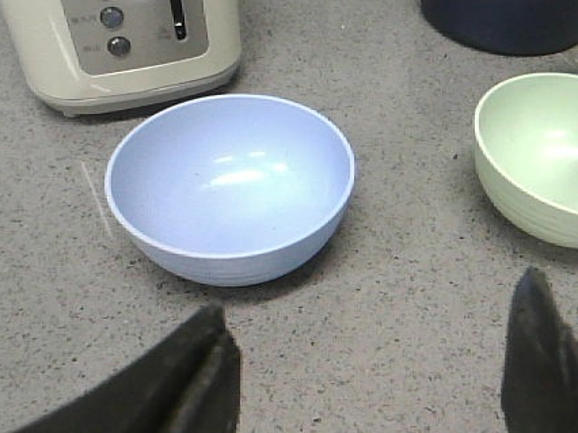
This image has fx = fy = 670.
Query: If the toaster were pushed to the right in the image, would it end up nearer the photo's centre?
Result: yes
Query: Relative to the gripper, which way, left or right in the camera view, is the toaster's sideways misalignment?
Result: left
